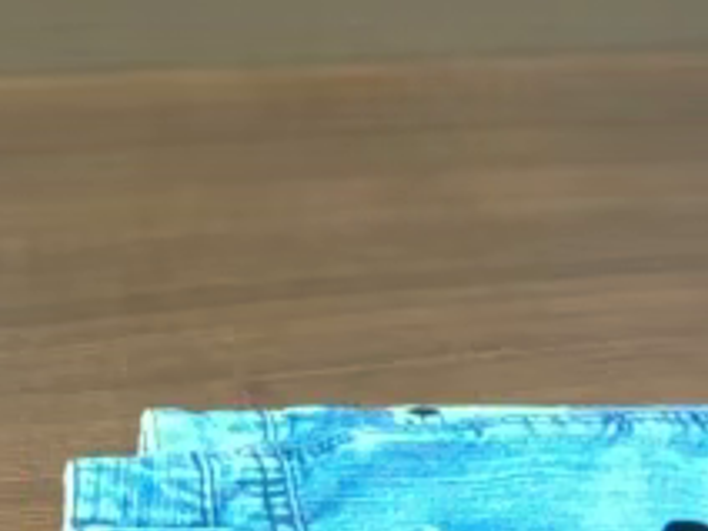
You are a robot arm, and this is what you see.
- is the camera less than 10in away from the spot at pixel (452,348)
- no
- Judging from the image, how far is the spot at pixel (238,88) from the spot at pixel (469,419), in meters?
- about 0.30m
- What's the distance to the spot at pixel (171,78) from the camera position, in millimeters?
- about 592mm
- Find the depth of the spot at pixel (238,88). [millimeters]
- about 592mm
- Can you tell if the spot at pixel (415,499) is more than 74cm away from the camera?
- no
